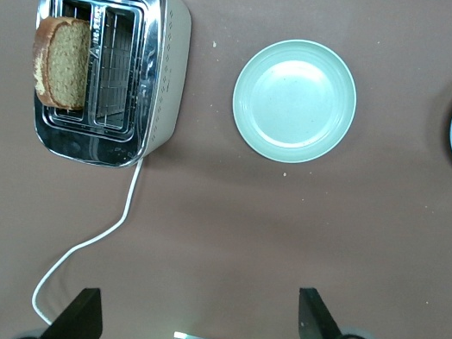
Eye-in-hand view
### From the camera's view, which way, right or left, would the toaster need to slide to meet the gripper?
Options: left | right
right

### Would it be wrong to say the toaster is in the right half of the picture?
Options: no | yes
yes

